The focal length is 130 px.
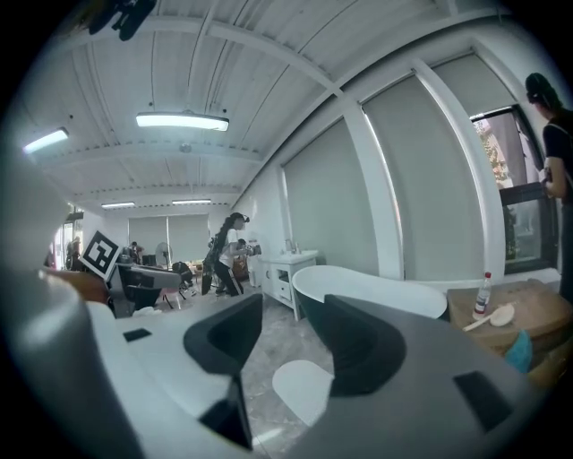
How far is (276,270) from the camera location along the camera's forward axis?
72.17 inches

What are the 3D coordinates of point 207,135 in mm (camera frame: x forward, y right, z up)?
(1813, -1420, 1575)

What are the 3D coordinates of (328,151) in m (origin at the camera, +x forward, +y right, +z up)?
(1.727, 0.523, 1.084)

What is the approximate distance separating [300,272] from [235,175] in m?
3.232

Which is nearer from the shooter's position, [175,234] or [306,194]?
[306,194]

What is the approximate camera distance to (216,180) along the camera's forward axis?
11.408 feet

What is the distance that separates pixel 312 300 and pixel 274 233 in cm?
194.6

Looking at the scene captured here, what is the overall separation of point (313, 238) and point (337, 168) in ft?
3.536

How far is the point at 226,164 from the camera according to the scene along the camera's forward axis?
9.307 feet

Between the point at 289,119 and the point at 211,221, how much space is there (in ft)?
14.746

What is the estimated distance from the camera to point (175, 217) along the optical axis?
407.7 centimetres

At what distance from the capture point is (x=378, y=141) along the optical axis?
1180mm

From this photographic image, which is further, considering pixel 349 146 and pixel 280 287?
pixel 280 287

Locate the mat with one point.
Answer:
[301, 389]

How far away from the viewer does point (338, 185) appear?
5.437 ft

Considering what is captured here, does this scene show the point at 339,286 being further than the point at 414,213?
Yes

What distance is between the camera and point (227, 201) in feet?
15.958

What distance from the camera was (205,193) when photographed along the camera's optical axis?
3.611 meters
